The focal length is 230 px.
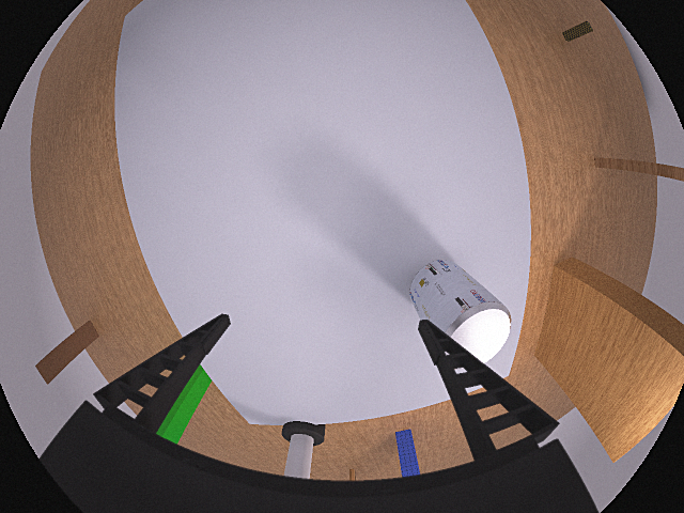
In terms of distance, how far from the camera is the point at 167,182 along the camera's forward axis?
0.22 metres

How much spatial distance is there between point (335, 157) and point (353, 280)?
0.451 ft

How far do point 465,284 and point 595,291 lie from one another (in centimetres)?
146.5

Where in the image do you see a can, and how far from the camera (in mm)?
(461,308), 158 mm

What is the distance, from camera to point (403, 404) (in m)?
0.34

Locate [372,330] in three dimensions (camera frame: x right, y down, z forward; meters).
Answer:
(0.040, 0.097, 0.283)

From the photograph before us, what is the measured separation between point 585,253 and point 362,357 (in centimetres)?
207.3

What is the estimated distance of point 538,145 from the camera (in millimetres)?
866

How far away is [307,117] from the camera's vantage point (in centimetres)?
20.4

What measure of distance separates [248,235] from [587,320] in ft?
5.78

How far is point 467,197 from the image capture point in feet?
0.74

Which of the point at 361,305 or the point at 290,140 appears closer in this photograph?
the point at 290,140

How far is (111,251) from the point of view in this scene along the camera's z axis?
1.12 m

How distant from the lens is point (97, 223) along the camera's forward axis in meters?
1.05

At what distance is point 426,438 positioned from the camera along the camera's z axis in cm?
172.5

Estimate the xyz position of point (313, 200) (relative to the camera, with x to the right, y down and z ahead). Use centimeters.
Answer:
(-3.0, -5.9, 23.2)

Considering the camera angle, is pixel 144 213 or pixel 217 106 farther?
pixel 144 213

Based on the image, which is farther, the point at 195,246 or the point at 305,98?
the point at 195,246
